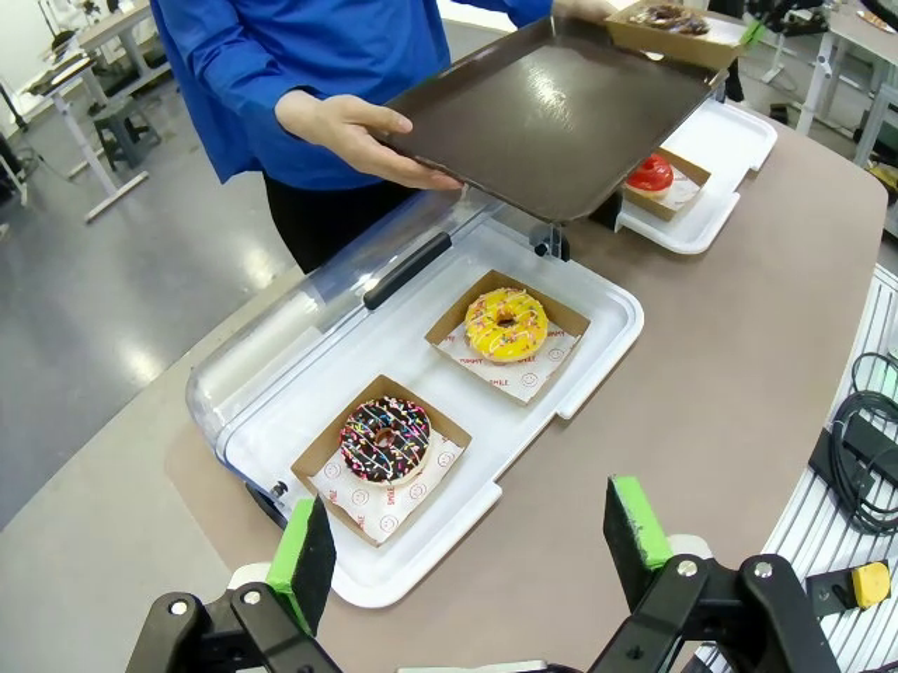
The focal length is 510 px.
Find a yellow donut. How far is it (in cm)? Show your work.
Position in the image: (507, 323)
Edge pixels: (466, 325), (547, 325)
Size in the image = 547 − 466 = 81 px
Physical size ≈ 9.2 cm
Distance from the camera = focal length × physical size ÷ size in the image = 510 × 9.2 ÷ 81 = 57.9 cm
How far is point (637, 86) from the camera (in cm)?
46.7
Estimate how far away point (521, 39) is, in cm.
53.5
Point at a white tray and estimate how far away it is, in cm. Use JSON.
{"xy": [260, 445], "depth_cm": 54.6}
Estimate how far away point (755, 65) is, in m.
2.683
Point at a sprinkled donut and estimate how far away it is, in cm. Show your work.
Position in the image: (385, 435)
Edge pixels: (378, 483), (390, 397)
Size in the image = √((390 − 378)² + (483 − 397)²) = 87 px
Physical size ≈ 9.0 cm
Distance from the camera = focal length × physical size ÷ size in the image = 510 × 9.0 ÷ 87 = 52.8 cm
